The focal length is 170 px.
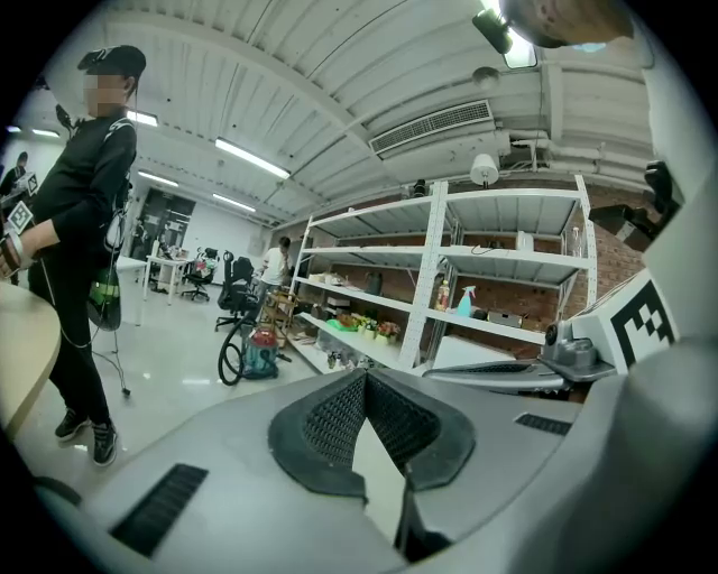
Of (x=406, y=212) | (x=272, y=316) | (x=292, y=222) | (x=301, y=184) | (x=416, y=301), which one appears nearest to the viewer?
(x=416, y=301)

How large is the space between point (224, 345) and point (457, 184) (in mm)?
2804

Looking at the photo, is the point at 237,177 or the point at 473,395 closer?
the point at 473,395

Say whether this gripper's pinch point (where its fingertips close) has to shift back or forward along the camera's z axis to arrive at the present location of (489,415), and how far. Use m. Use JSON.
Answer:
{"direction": "back", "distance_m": 0.061}

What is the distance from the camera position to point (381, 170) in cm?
230.9

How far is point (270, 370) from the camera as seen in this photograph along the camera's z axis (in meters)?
1.458

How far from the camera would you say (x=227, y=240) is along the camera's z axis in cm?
467.7

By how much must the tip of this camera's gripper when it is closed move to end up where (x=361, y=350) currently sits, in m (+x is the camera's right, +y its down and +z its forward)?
(-0.029, 0.459, 1.220)

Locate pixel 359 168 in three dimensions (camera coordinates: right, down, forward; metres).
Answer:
(-0.078, -1.878, 2.369)

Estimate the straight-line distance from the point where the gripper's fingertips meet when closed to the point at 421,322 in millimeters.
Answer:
1048

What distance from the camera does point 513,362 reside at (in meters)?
0.120

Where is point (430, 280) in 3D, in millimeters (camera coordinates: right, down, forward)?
(437, -43, 1088)

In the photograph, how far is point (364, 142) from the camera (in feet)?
5.244

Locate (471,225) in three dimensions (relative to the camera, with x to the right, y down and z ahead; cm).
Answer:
(100.0, -57.5, 138.7)

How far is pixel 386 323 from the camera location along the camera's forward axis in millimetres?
1685

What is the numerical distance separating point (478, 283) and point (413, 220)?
88.5 centimetres

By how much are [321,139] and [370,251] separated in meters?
1.848

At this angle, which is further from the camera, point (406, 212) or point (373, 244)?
point (373, 244)

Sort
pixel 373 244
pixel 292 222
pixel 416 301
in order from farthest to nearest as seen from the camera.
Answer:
1. pixel 292 222
2. pixel 373 244
3. pixel 416 301

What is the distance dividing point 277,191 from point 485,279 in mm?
4472

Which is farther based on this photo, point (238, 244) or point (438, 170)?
point (238, 244)

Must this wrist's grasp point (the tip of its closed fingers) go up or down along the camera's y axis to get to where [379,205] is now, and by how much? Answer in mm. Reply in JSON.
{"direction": "up", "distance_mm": 835}

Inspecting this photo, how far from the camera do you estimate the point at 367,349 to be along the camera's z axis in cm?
134.9

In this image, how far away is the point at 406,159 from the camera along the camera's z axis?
5.242 feet

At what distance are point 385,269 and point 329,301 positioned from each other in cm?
87.7

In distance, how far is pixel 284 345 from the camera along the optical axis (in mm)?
2151

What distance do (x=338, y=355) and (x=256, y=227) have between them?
19.425ft
